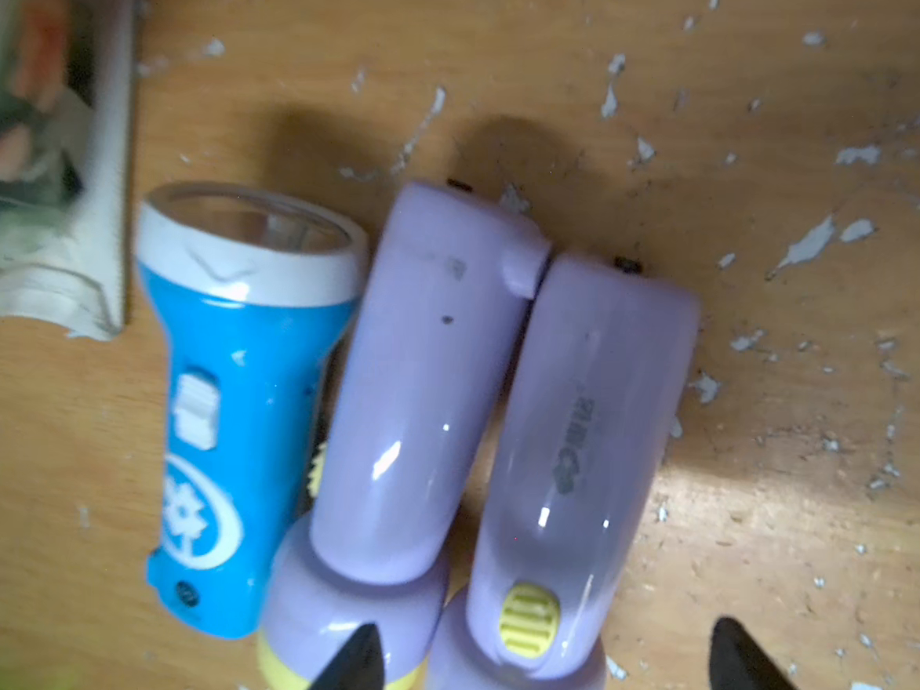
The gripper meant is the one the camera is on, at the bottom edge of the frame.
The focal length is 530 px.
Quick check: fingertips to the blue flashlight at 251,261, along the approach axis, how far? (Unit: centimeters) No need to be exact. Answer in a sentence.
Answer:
The axial distance from the jaws to the blue flashlight at 251,261 is 4cm.
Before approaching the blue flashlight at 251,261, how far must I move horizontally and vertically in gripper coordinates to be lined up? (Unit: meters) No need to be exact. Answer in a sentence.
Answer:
The sideways and vertical offset from the gripper's axis to the blue flashlight at 251,261 is 0.06m left and 0.06m up.
